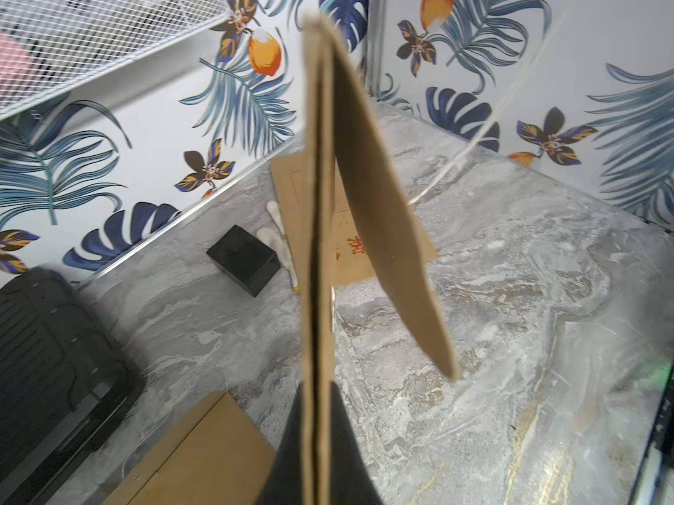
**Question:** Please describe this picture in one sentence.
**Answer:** A grey marbled surface holds flat brown pieces and some black objects, with a brightly patterned wall behind it.

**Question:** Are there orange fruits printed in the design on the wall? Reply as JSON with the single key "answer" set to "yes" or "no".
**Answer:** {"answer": "yes"}

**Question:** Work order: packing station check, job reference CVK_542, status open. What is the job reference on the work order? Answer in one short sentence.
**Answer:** The job reference is CVK_542.

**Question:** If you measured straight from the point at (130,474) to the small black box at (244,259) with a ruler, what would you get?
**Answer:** around 287mm

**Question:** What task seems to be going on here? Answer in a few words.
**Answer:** Handling a piece of cardboard

